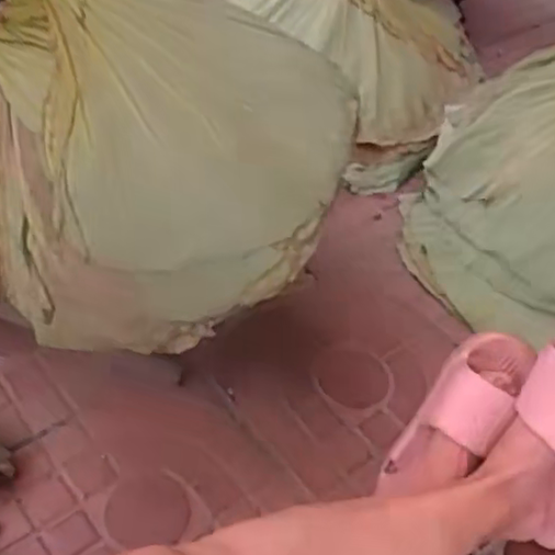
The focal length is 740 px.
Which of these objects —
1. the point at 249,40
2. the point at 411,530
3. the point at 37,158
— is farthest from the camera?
the point at 249,40

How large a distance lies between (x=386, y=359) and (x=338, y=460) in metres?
0.161

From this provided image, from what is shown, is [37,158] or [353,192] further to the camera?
[353,192]

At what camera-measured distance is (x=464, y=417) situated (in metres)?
0.755

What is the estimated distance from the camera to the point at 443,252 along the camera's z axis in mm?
1159

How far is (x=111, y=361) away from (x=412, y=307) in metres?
0.430

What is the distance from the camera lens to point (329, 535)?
0.581 meters

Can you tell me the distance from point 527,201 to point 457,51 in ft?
2.052

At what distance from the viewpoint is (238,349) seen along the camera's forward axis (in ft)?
3.277

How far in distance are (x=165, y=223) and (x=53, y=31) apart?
25.6 centimetres

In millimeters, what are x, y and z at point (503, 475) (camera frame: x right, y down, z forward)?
(210, 184, 675)

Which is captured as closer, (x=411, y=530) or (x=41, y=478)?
(x=411, y=530)

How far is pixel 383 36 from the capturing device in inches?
61.22

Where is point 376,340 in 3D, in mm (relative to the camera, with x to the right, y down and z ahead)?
(137, 87, 1015)

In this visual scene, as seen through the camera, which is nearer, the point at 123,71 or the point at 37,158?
the point at 37,158

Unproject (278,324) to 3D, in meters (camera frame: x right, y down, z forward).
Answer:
(0.001, 0.066, 1.032)

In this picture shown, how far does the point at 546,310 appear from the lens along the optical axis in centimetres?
106.2

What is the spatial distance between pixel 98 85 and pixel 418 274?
57.7cm

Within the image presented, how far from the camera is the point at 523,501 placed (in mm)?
681

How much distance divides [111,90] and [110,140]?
6.5cm

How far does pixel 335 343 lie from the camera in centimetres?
101.7

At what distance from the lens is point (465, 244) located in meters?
1.146

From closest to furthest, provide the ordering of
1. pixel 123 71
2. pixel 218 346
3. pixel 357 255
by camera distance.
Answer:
pixel 123 71 < pixel 218 346 < pixel 357 255
